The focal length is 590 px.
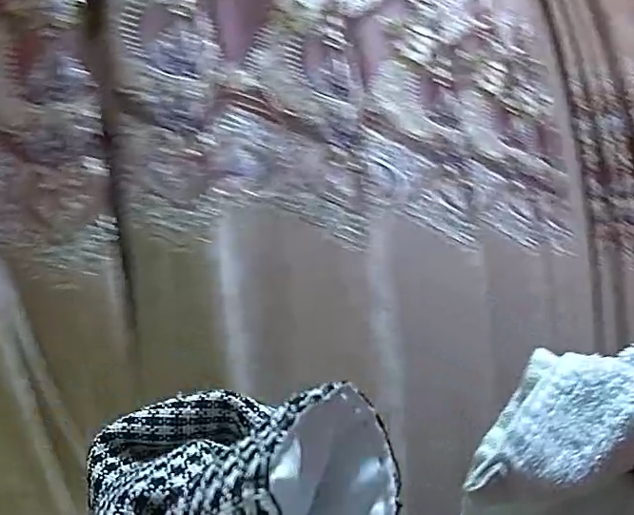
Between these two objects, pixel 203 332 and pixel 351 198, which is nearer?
pixel 203 332

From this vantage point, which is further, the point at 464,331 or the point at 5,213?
the point at 464,331

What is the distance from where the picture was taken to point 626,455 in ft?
0.449

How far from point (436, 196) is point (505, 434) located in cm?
88.3

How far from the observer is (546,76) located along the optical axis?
1.435 m

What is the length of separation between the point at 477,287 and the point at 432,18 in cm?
52.3

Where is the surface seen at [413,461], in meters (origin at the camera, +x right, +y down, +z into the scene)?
(0.169, 0.331, 0.934)

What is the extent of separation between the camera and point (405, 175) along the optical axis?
3.224 feet

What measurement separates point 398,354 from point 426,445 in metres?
0.171

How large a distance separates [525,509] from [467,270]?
0.892 m

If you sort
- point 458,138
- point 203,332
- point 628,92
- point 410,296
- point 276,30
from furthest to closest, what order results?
point 628,92, point 458,138, point 410,296, point 276,30, point 203,332

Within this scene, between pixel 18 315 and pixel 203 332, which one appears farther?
pixel 203 332

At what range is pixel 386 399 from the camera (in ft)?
2.921

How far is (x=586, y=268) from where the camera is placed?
155.1 centimetres

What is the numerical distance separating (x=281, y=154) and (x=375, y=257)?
0.206 metres

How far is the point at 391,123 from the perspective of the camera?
989 millimetres

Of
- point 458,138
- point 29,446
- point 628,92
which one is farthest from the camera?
point 628,92

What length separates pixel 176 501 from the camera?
8.2 cm

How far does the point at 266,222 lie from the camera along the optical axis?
2.698ft

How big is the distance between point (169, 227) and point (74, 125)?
0.557ft

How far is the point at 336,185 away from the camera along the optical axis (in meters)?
0.831

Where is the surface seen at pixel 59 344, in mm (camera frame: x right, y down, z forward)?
(-306, 95, 648)

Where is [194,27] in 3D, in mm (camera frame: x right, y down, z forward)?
(-144, -314, 731)
